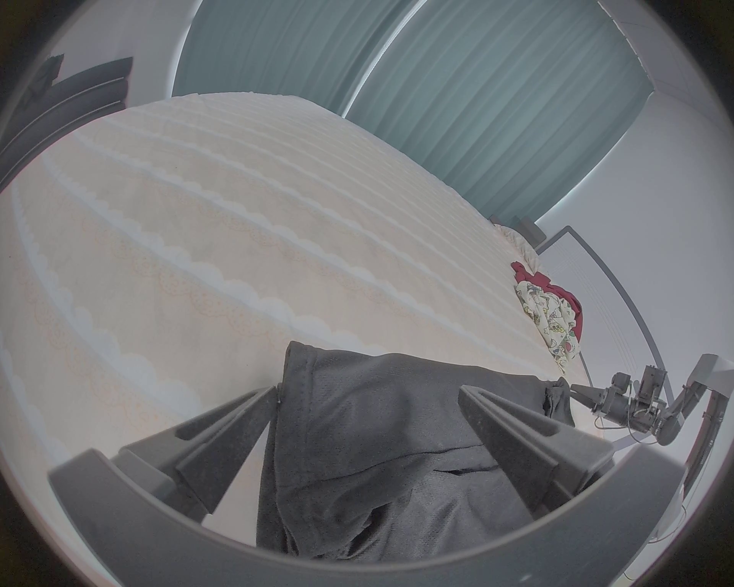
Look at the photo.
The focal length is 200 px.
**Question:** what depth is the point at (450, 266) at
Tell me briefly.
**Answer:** 0.338 metres, roughly.

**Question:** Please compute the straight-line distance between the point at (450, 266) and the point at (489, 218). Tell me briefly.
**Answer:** 1.634 metres

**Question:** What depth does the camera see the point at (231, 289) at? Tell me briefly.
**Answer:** 0.123 metres from the camera.

